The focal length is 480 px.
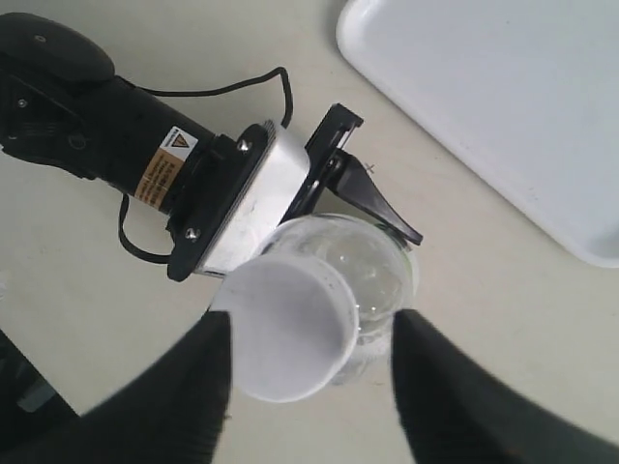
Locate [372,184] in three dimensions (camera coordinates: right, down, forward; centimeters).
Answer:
(3.8, -1.8, 28.2)

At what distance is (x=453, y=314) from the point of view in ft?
1.123

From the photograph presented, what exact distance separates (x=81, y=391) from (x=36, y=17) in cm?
31.7

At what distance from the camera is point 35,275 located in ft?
1.437

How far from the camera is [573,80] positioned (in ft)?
1.056

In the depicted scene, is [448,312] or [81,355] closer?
[448,312]

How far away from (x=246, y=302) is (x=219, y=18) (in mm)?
324

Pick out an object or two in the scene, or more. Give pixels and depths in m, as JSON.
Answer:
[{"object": "tray", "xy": [504, 106], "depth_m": 0.333}, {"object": "white bottle cap", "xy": [289, 329], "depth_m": 0.124}]

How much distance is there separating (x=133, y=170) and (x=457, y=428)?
0.224 meters

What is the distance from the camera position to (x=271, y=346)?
0.125 meters

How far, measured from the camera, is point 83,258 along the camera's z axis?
42.4 centimetres

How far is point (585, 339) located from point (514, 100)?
168 mm

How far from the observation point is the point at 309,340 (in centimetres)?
12.3

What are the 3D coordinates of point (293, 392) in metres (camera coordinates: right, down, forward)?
(-0.004, 0.047, 0.124)

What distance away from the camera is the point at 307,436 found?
37.0 cm

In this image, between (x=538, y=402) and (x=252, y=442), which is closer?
(x=538, y=402)

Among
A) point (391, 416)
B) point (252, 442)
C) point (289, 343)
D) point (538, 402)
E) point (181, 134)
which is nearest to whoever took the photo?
point (289, 343)

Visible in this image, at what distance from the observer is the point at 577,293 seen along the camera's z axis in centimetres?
32.2
